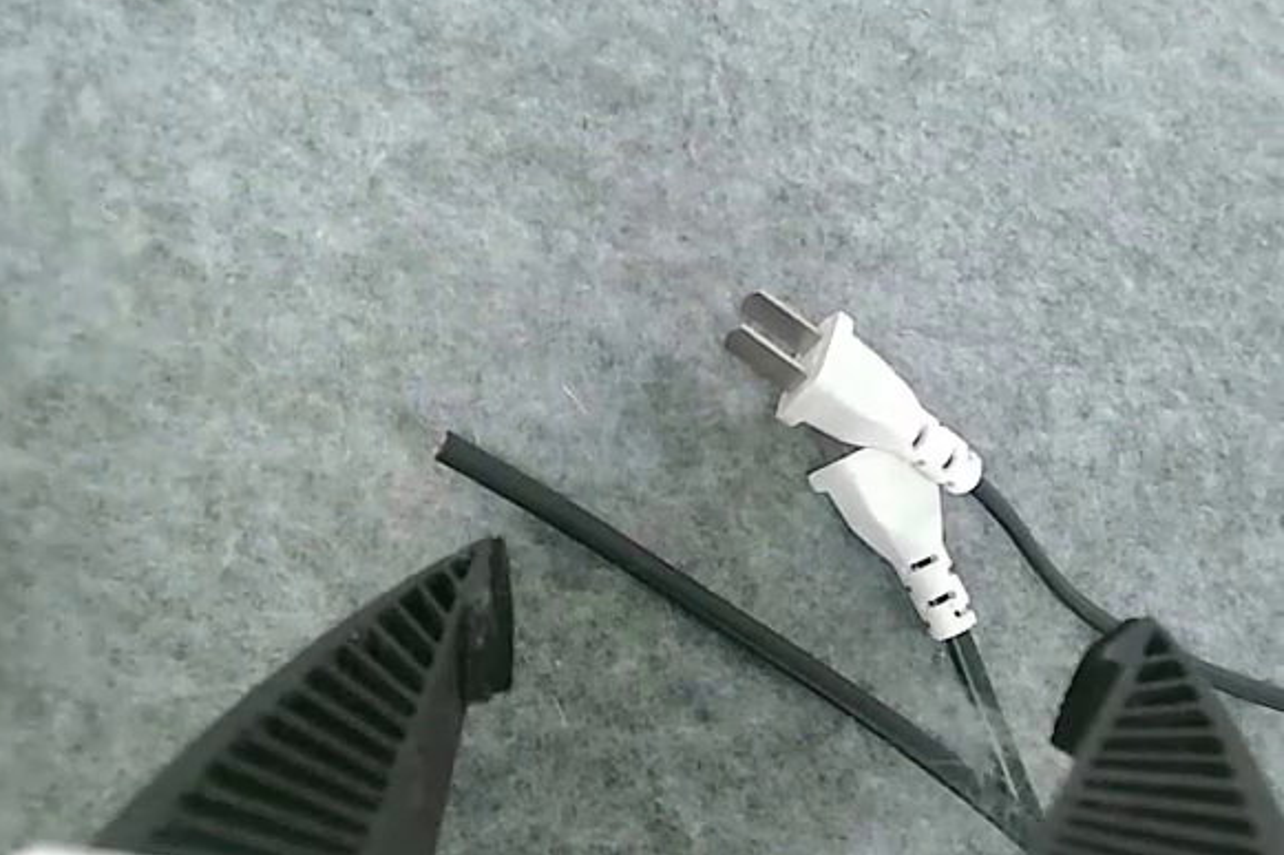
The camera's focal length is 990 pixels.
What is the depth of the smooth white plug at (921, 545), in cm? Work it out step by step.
Physical span ≈ 3.4 cm
Edges: (849, 455), (969, 605)
Apparent span = sqrt((969 - 849)^2 + (605 - 455)^2) = 192 px
Distance from the camera = focal length * physical span / apparent span = 990 * 3.4 / 192 = 17.5 cm
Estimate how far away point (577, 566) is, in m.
0.163
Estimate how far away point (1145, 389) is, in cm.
21.6
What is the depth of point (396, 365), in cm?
16.5
